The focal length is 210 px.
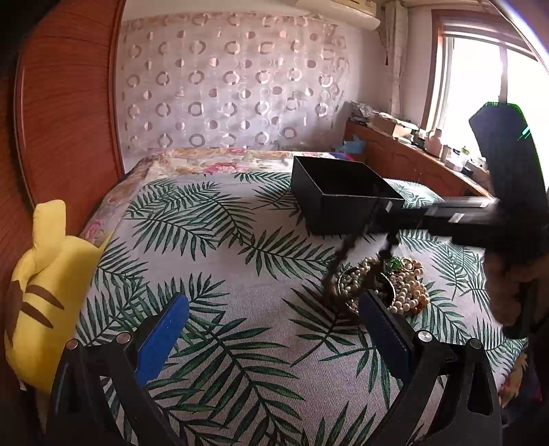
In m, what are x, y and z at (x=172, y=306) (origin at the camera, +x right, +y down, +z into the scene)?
(-0.049, 0.035, 0.089)

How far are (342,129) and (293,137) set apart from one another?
59.3 cm

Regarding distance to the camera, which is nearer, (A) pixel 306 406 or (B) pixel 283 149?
(A) pixel 306 406

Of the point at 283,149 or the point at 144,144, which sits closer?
the point at 144,144

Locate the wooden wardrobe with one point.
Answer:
(62,102)

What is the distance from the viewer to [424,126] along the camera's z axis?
1.44m

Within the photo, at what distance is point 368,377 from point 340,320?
5.8cm

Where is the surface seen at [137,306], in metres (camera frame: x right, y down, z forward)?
(-0.122, 0.065, 0.152)

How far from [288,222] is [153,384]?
0.23 m

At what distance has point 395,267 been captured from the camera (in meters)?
0.21

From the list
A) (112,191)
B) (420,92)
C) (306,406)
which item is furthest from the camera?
(420,92)

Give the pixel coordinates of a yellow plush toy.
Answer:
(45,292)

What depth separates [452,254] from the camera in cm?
24.8

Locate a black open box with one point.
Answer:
[343, 191]

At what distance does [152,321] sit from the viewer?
75mm

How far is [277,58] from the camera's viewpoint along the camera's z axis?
1.49 m

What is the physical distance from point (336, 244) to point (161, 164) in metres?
1.13

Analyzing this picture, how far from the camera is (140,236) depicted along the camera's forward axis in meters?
0.22

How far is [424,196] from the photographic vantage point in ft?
1.34

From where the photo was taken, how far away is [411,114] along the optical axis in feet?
5.11
